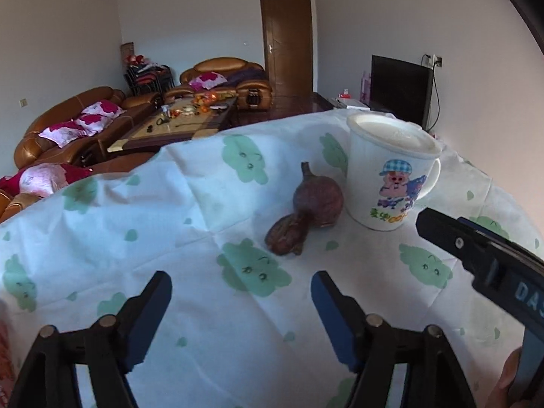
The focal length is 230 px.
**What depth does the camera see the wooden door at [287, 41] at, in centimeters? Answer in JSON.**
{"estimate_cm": 311.1}

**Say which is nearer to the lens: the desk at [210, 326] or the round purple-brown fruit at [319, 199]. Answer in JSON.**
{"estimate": "desk"}

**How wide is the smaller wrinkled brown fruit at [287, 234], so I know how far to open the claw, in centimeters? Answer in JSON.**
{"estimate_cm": 3.0}

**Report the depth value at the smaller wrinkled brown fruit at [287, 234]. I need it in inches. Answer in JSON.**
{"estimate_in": 6.7}

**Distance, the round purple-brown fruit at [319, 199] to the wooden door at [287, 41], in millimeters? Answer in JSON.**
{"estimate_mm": 4273}

